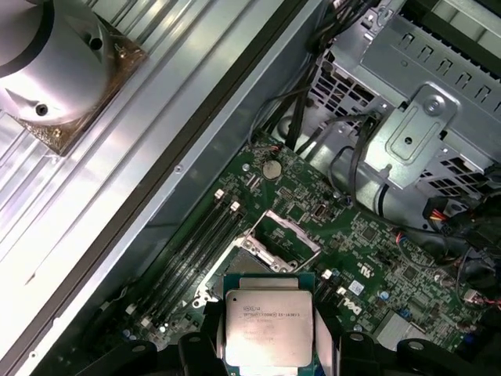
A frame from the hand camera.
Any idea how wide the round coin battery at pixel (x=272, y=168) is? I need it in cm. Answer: about 2.1 cm
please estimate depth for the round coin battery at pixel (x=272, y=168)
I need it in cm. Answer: about 32.7 cm
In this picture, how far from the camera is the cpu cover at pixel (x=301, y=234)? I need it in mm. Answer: about 326 mm
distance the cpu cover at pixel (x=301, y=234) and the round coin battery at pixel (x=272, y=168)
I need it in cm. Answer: about 7.6 cm
